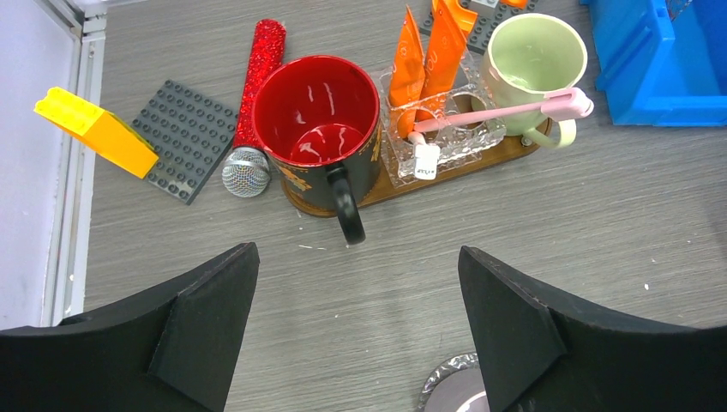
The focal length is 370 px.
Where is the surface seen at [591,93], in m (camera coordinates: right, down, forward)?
(0.276, -0.136, 0.443)

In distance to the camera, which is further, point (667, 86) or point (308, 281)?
point (667, 86)

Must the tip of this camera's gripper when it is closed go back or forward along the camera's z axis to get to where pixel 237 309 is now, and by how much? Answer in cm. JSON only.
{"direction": "back", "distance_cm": 2.3}

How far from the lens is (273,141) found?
12.94 inches

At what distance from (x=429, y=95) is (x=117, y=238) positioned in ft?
1.231

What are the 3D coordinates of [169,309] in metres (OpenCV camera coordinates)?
(-0.044, 0.023, 0.083)

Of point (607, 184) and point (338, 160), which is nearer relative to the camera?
point (338, 160)

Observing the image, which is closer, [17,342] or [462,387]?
[17,342]

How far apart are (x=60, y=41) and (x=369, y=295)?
591mm

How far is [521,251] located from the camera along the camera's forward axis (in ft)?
1.271

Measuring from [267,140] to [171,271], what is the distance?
20.2 cm

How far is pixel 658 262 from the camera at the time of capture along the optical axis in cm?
37.6

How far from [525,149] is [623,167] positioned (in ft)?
0.393

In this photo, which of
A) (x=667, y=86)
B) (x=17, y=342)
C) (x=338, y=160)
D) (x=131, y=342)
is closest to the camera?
(x=17, y=342)

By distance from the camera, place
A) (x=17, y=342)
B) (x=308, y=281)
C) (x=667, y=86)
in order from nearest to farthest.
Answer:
(x=17, y=342)
(x=308, y=281)
(x=667, y=86)

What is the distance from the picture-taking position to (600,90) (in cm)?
44.1

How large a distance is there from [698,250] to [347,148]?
1.241ft

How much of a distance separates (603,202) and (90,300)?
566 millimetres

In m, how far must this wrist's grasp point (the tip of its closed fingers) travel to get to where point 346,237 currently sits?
0.148

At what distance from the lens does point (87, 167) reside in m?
0.462

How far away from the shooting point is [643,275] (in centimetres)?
37.3

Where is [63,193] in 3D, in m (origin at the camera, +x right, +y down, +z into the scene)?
(-0.395, -0.018, 0.483)

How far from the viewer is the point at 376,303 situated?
1.243ft

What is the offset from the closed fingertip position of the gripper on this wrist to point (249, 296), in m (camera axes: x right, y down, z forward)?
(-0.040, 0.015, -0.010)

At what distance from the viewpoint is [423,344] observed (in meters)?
0.364

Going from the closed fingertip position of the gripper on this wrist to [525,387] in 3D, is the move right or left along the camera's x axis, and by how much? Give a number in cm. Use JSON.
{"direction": "right", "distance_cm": 4.2}

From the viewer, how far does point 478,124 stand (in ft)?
1.076
